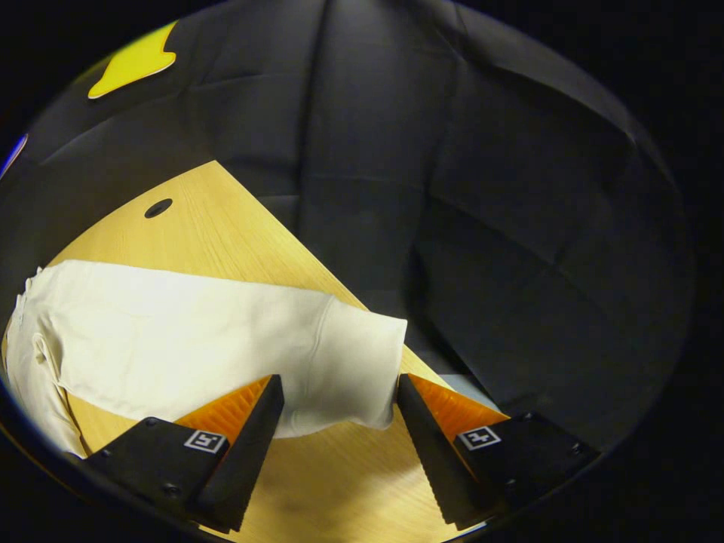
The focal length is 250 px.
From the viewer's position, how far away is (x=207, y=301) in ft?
0.58

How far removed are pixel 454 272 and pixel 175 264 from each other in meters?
0.51

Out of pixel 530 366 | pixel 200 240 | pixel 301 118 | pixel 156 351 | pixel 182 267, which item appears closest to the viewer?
pixel 156 351

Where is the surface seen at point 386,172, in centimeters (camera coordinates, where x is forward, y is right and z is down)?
(43.6, 5.2, -21.9)

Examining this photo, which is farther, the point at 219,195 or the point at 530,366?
the point at 530,366

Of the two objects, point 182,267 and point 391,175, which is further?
point 391,175

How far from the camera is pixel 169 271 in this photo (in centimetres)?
19.4

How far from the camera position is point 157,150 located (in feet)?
0.93

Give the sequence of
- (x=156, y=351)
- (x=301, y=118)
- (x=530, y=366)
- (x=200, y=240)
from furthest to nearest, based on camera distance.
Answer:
(x=530, y=366)
(x=301, y=118)
(x=200, y=240)
(x=156, y=351)

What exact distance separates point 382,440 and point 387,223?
47.7cm

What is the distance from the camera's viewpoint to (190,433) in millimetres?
52

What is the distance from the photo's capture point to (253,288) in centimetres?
18.8

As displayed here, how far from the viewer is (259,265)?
0.21 m

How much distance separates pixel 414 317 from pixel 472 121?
608 mm

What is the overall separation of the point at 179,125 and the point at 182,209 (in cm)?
22.9

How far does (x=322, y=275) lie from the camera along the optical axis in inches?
8.13

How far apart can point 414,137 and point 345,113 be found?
0.443 feet

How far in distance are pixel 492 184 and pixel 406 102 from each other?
0.707ft

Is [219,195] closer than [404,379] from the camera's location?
No

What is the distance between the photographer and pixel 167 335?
0.483 feet

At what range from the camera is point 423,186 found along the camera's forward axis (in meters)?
0.44

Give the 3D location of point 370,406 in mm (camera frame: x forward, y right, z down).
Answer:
(126, 7, 92)

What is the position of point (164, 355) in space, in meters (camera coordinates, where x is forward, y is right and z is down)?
(0.134, -0.156, 0.077)
